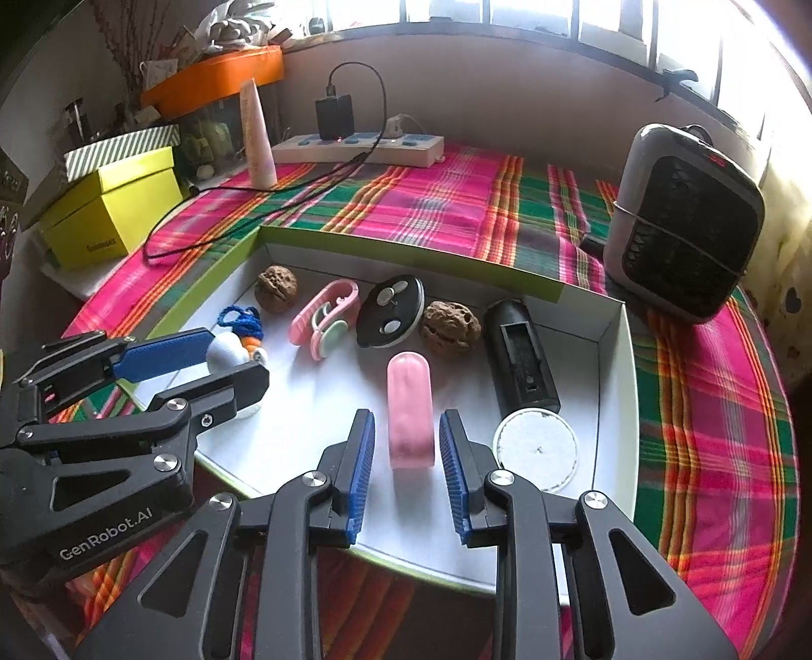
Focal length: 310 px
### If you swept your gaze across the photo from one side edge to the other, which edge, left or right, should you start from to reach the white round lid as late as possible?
left

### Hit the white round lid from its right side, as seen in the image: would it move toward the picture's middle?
yes

